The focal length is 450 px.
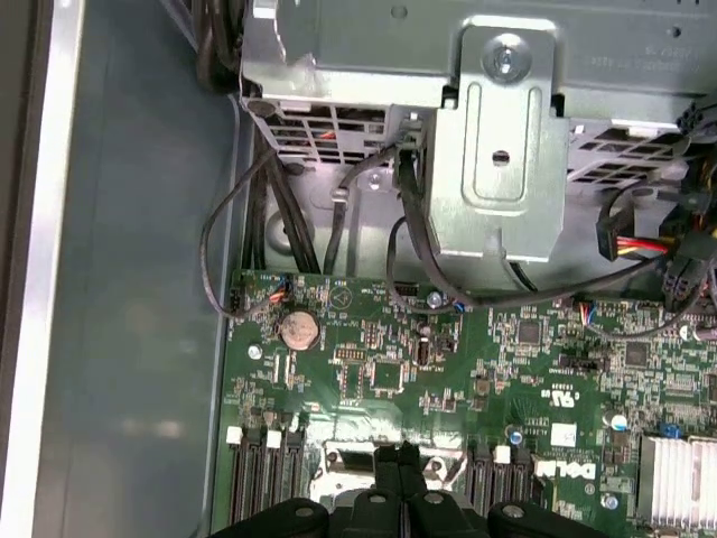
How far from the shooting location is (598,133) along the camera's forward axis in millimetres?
173

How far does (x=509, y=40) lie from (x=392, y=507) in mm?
157

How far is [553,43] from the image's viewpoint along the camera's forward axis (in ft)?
0.524

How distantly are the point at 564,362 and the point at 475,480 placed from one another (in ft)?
0.255

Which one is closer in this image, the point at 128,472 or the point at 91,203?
the point at 91,203

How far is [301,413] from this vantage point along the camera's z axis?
0.239 metres

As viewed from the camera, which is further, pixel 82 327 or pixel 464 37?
pixel 464 37

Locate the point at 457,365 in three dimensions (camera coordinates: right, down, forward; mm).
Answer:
(54, 48, 238)

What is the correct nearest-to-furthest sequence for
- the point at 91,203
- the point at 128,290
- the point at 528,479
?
the point at 91,203 < the point at 128,290 < the point at 528,479

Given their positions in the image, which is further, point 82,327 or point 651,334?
point 651,334

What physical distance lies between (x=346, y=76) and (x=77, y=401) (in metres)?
0.137

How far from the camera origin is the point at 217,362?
234 millimetres

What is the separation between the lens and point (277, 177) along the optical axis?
246 millimetres

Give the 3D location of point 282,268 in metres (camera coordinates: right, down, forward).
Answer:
(-0.043, -0.004, 0.258)

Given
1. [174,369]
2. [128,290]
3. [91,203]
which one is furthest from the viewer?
[174,369]

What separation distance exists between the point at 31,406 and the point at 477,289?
0.201 metres

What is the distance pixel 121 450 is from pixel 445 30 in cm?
18.5

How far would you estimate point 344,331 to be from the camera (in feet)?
0.786

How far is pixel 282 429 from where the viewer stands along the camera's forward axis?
236 mm

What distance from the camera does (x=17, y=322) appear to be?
0.093 meters

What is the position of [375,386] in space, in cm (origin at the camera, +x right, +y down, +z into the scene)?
(1.0, 5.9, 23.8)

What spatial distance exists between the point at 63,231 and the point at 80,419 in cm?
5.7

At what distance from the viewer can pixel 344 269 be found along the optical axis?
0.837 feet
